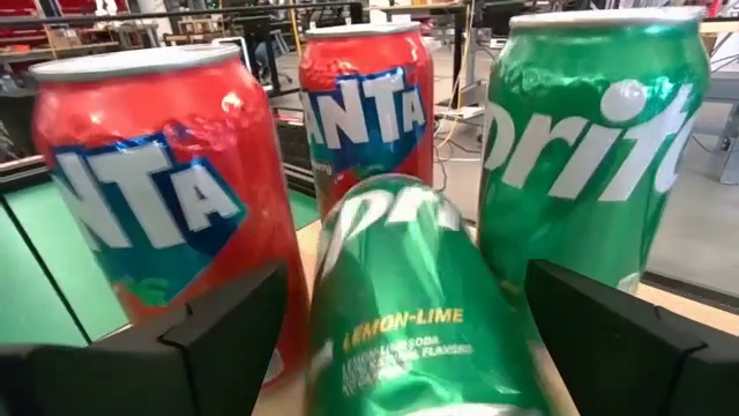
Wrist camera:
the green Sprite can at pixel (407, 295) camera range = 8.5 centimetres
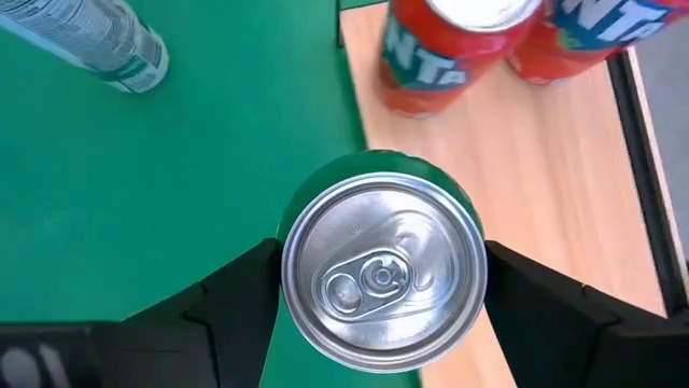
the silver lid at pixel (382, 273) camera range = 9.7 centimetres
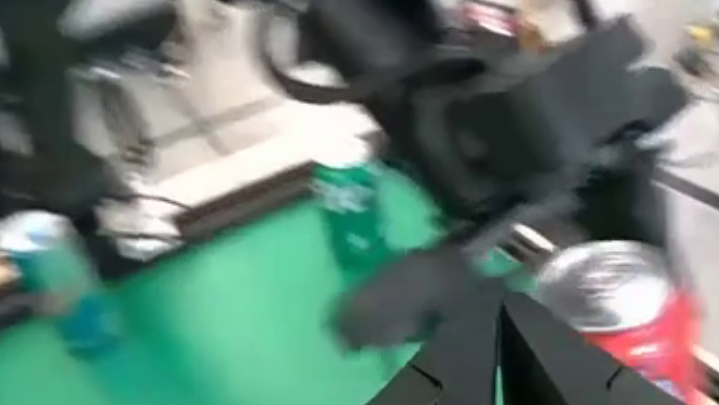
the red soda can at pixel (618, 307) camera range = 20.3 centimetres
